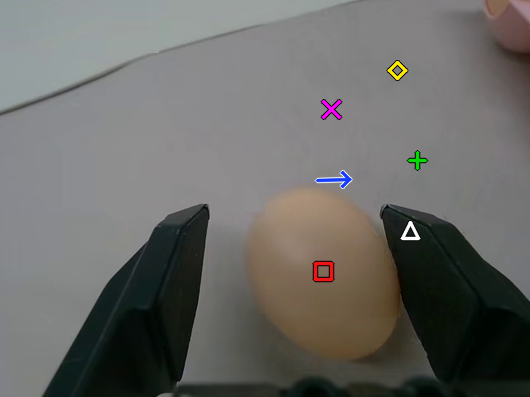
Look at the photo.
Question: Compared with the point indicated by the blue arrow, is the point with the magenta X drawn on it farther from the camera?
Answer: yes

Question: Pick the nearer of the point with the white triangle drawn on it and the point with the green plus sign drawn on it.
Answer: the point with the white triangle drawn on it

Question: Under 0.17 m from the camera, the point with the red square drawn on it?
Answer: yes

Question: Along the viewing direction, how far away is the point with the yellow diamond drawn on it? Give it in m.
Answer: 0.148 m

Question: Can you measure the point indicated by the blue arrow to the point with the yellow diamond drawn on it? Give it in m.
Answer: 0.065 m

